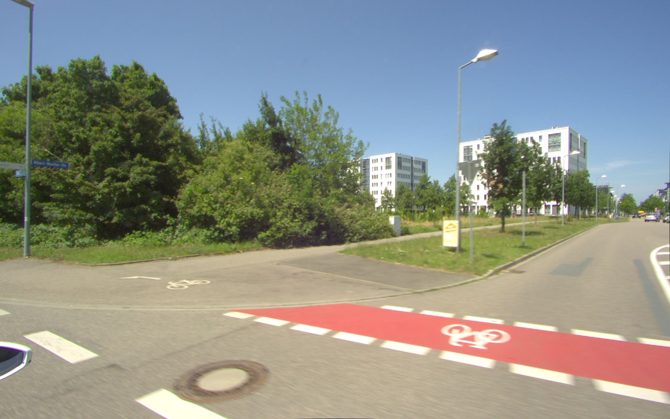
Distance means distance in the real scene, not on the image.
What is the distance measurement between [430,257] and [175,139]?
1398 centimetres

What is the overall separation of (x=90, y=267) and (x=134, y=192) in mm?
7641

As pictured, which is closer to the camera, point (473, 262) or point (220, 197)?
point (473, 262)

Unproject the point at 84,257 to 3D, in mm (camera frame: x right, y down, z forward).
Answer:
(-7448, 1196, 10160)

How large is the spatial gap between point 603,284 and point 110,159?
18.4 metres

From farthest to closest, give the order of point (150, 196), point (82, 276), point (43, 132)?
point (43, 132) → point (150, 196) → point (82, 276)

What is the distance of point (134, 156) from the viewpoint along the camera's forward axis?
16.9 metres

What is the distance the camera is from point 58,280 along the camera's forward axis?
7.69m

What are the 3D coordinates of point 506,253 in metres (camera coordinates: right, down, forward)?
(6.22, 1.31, 12.43)

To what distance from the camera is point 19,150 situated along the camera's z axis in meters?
18.0

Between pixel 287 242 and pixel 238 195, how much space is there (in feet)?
9.07

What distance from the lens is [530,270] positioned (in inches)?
395

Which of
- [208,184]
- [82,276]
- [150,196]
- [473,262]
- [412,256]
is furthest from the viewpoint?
[150,196]

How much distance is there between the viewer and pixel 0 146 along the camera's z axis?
21.4m

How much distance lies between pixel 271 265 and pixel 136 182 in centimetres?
919

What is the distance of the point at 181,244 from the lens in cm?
1389

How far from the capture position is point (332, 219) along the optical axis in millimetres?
15700

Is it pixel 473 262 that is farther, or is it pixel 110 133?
pixel 110 133

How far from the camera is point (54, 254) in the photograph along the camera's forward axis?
1047cm

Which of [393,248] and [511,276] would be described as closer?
[511,276]

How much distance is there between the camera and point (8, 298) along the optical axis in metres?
6.35

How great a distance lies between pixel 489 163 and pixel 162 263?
18.2 metres

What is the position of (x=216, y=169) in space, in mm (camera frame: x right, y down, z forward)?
(-6182, -2326, 17822)
